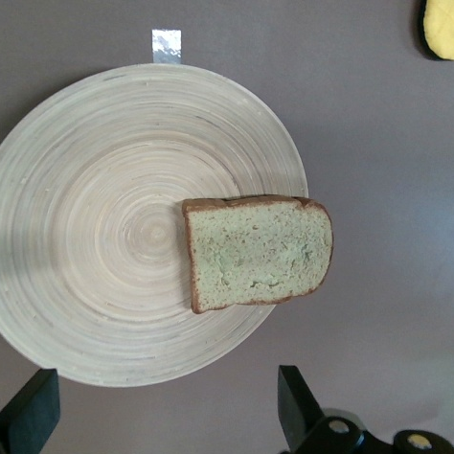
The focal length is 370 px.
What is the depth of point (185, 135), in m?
0.32
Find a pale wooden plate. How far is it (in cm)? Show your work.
Pixel: (76, 240)
Edge pixels: (82, 382), (182, 65)
Apparent span = sqrt((182 - 82)**2 + (382 - 65)**2) = 332 px
Physical span ~ 29.2 cm
Distance = focal length * physical span / apparent span = 370 * 29.2 / 332 = 32.5 cm
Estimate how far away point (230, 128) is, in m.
0.32
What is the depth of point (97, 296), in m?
0.35
